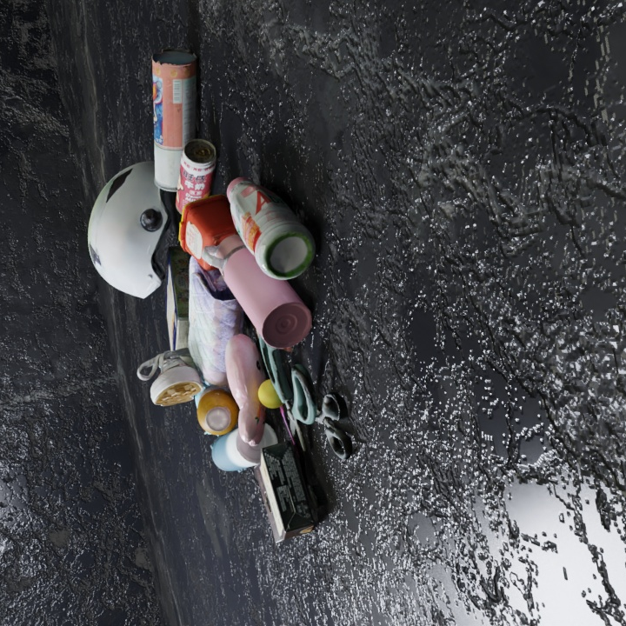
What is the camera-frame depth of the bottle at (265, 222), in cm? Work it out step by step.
Edges: (229, 184), (304, 272)
True size parallel to the image plane ≈ 13.9 cm
Apparent size = √((304 - 229)² + (272 - 184)²) = 116 px
Focal length ≈ 800 px
Distance = focal length · true size / apparent size = 800 · 13.9 / 116 = 95.9 cm
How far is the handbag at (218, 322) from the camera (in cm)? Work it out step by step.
Edges: (215, 269), (214, 386)
True size parallel to the image plane ≈ 18.2 cm
Apparent size = √((215 - 214)² + (386 - 269)²) = 117 px
Distance = focal length · true size / apparent size = 800 · 18.2 / 117 = 124.4 cm
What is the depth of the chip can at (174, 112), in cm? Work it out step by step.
Edges: (174, 49), (174, 191)
True size parallel to the image plane ≈ 22.7 cm
Apparent size = 191 - 49 = 142 px
Distance = focal length · true size / apparent size = 800 · 22.7 / 142 = 127.9 cm
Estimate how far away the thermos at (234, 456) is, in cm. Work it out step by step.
Edges: (211, 459), (278, 438)
True size parallel to the image plane ≈ 11.0 cm
Apparent size = √((278 - 211)² + (459 - 438)²) = 70 px
Distance = focal length · true size / apparent size = 800 · 11.0 / 70 = 125.7 cm
